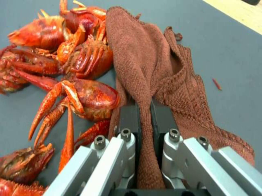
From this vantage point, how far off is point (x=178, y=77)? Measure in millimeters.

154 mm.

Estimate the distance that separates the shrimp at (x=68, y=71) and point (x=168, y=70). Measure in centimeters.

11.3 cm.

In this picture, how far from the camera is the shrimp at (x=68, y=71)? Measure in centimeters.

14.9 cm.

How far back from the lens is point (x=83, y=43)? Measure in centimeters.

15.7 cm.

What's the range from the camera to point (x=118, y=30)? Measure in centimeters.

15.5 cm.

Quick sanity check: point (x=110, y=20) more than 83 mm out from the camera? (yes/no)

Yes.

